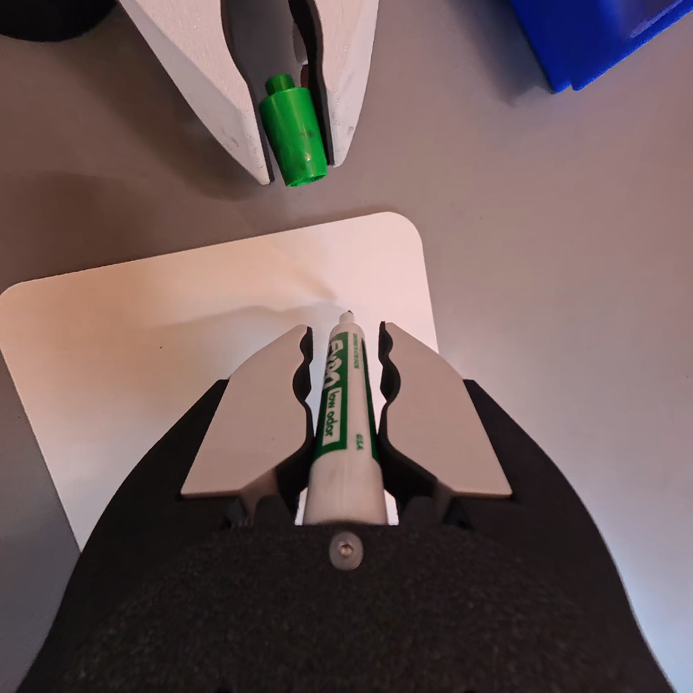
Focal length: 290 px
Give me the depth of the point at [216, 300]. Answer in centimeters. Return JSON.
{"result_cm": 16.1}
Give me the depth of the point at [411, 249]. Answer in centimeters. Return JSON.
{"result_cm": 17.1}
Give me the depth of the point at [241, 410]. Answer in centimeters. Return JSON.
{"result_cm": 8.2}
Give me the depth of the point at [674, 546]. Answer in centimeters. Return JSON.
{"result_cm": 22.4}
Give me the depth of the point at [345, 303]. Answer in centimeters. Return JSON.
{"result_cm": 17.0}
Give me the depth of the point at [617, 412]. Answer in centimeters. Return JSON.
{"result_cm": 20.3}
